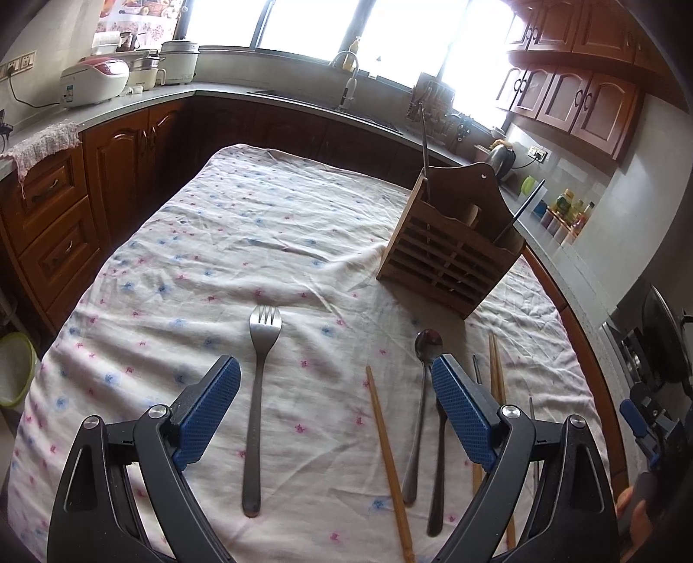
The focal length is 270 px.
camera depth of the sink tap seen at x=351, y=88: 50.4 inches.
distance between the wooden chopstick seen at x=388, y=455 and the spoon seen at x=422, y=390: 3.1 inches.
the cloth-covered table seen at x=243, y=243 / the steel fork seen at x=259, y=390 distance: 7.2 inches.
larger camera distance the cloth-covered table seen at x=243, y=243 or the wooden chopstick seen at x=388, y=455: The cloth-covered table.
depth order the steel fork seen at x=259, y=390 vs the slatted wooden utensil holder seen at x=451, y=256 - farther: The slatted wooden utensil holder.
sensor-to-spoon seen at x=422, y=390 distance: 9.4 inches.
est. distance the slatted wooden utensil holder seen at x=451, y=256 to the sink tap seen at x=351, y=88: 59.2 inches.
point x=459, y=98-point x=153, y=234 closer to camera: Point x=153, y=234.
